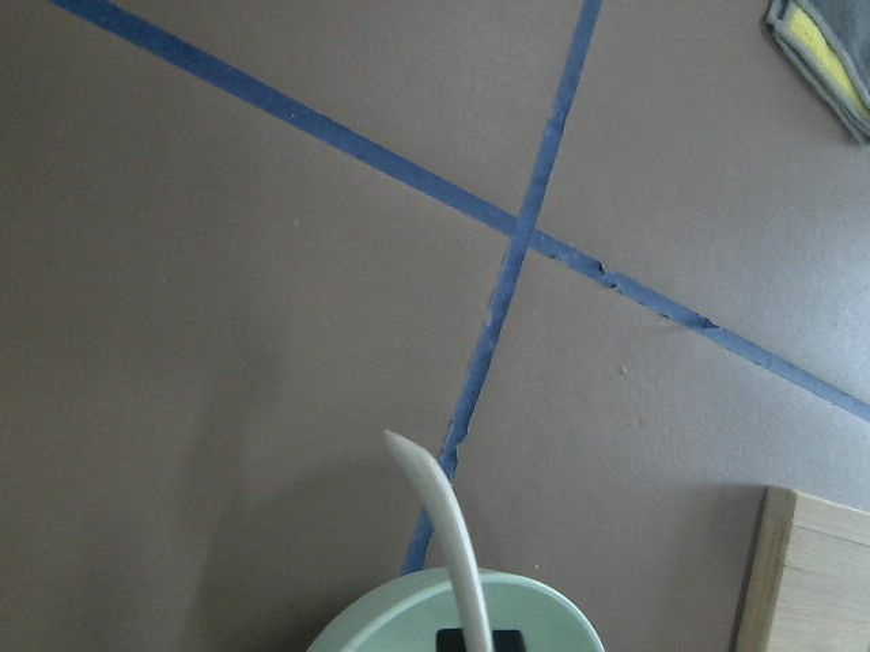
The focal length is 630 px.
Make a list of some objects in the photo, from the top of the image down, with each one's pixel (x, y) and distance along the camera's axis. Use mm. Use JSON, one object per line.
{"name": "gray folded cloth", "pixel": [828, 41], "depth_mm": 382}
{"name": "wooden block", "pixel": [809, 587], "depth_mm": 362}

